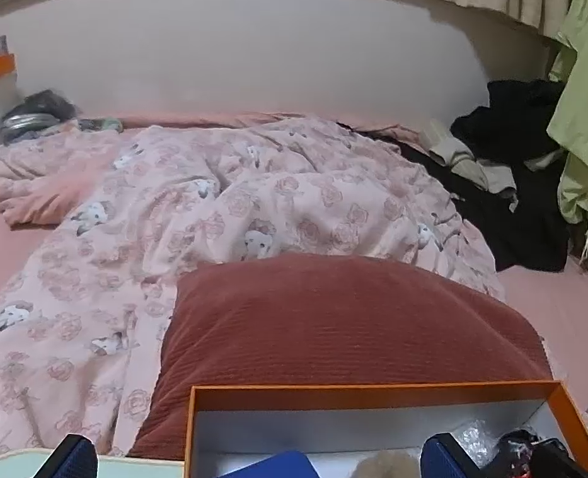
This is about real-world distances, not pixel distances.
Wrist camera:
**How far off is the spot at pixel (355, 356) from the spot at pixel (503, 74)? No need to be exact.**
roughly 131 centimeters

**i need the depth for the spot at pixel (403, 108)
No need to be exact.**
The depth is 122 centimeters.

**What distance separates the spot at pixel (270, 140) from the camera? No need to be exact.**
I'd say 94 centimeters.

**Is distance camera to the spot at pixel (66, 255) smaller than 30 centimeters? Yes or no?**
No

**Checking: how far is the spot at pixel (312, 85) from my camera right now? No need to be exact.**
Somewhere near 118 centimeters.

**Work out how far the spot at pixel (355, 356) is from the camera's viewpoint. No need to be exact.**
23 centimeters, roughly.

